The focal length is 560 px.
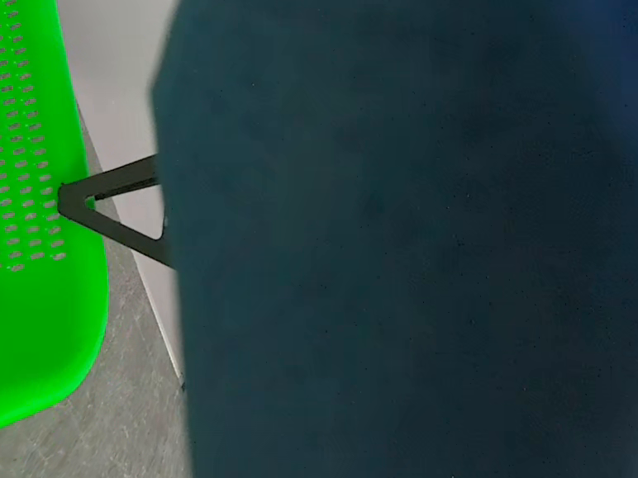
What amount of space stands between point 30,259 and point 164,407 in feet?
0.921

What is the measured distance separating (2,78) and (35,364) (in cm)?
15.5

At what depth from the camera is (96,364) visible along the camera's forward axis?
1.523ft

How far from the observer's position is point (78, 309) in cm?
31.9

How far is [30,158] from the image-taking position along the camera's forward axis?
1.045 feet

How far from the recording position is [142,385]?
0.529 m

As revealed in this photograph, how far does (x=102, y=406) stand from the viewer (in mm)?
462

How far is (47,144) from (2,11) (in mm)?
78

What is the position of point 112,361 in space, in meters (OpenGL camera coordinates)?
(-0.179, -0.098, -0.489)

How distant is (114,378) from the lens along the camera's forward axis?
0.487 metres

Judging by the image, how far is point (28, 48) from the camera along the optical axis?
318 mm

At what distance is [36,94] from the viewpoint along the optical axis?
319mm

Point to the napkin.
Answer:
(497, 231)

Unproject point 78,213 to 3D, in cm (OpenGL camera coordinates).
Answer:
(-13.4, 1.4, -30.7)
